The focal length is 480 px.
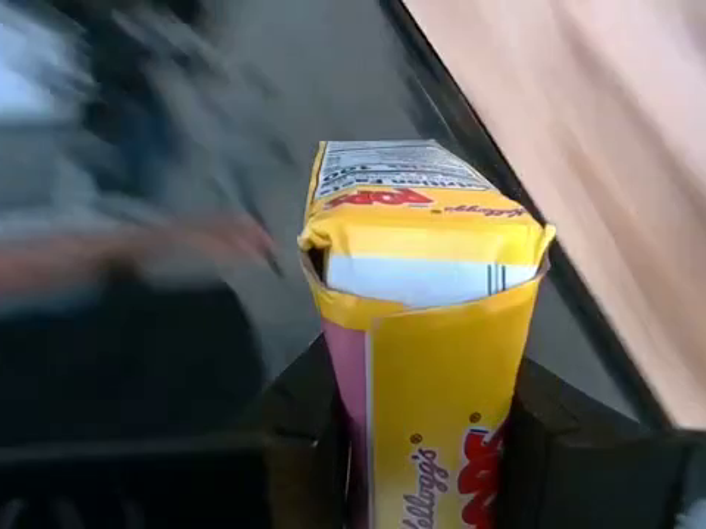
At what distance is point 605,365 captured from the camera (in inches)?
12.83

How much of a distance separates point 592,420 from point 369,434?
0.098 feet

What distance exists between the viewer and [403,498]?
0.224 feet

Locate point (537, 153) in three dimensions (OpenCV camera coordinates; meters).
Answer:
(0.141, -0.085, 0.359)

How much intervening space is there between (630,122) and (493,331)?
315 millimetres

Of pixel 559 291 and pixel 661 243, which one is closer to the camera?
pixel 661 243

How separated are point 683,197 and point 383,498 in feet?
1.016

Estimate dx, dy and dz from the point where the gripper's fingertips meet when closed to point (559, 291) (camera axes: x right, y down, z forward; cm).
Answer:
(13.9, 0.1, 23.8)

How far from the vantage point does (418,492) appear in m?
0.068

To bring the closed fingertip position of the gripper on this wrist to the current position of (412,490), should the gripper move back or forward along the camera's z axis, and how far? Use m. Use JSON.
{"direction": "back", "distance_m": 0.041}

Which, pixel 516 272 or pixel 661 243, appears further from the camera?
pixel 661 243

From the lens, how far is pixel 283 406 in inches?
2.70

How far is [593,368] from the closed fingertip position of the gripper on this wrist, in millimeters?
283

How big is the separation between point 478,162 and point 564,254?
0.341ft

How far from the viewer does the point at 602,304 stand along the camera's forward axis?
12.92 inches

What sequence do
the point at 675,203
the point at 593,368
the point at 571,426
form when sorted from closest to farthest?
1. the point at 571,426
2. the point at 675,203
3. the point at 593,368

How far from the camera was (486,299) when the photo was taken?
62 millimetres

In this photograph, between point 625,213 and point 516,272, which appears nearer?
point 516,272

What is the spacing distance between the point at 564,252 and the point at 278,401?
32.2cm

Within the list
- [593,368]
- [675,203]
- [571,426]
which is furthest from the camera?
[593,368]

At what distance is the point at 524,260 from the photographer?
63mm

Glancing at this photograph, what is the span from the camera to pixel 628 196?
0.314m

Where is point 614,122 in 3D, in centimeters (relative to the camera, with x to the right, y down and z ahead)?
(17.8, -9.7, 31.8)

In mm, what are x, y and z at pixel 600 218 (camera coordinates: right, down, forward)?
(173, -32, 327)

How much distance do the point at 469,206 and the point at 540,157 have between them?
32.1 centimetres

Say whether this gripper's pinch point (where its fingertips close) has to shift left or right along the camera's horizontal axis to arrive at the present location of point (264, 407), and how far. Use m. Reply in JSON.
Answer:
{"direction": "left", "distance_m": 0.026}

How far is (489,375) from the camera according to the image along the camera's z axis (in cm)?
6.5
